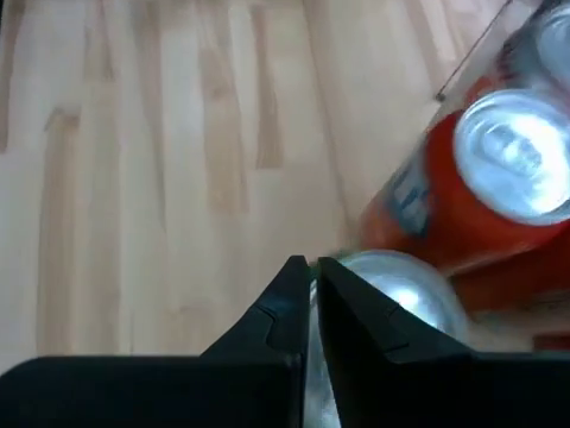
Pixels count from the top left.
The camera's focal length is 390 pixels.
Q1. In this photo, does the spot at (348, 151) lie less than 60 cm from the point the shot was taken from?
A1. Yes.

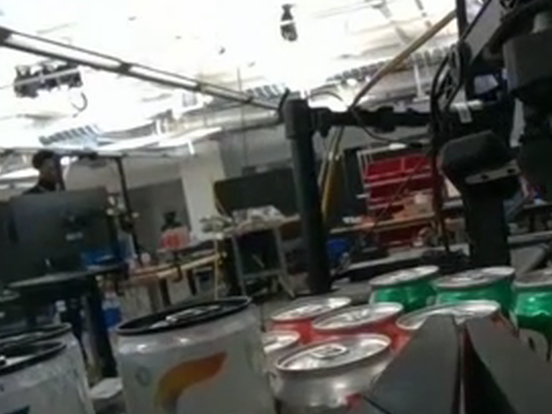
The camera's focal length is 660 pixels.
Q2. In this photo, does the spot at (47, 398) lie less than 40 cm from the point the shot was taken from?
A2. Yes.

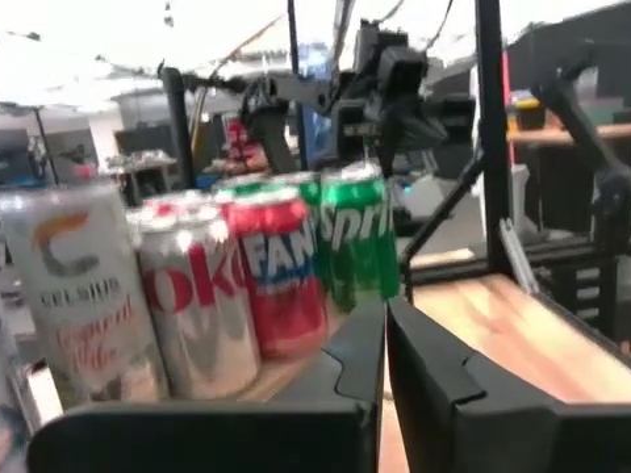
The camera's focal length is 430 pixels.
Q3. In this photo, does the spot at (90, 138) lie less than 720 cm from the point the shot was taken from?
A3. Yes.

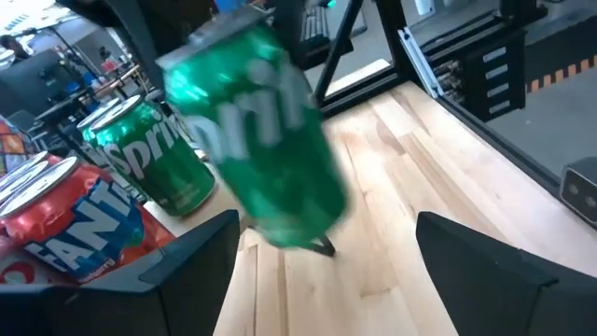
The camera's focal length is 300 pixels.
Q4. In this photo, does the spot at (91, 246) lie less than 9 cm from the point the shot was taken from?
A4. No.

